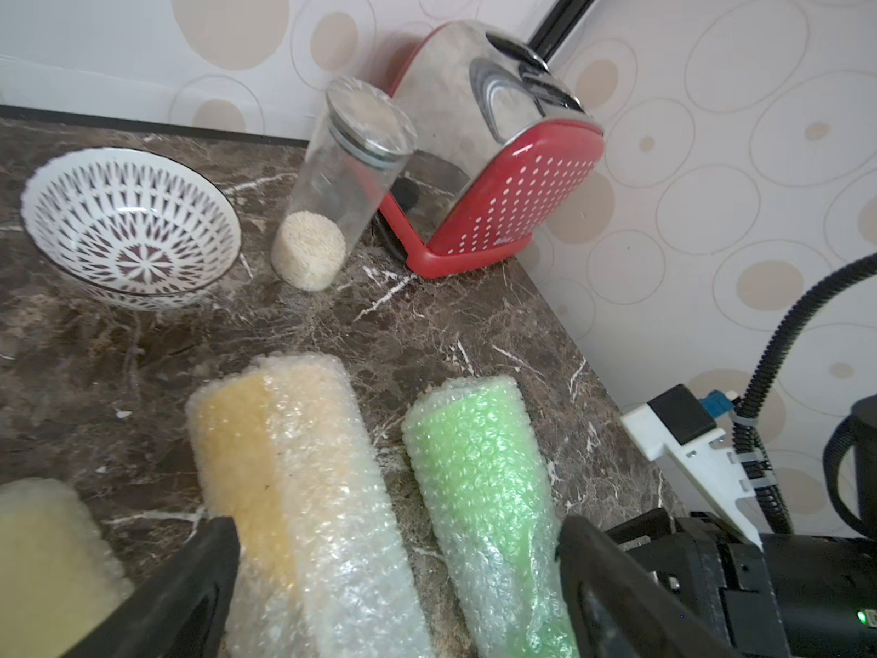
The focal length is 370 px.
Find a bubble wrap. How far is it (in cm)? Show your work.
Location: (476, 458)
Edge pixels: (439, 543), (552, 505)
Span in the image = sqrt((552 - 439)^2 + (543 - 505)^2) = 119 px
Real span: about 8.2 cm
Distance from the camera = focal length * real span / span in the image = 370 * 8.2 / 119 = 25.5 cm
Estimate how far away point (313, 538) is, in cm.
16.5
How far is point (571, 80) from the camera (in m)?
0.552
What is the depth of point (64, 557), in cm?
14.0
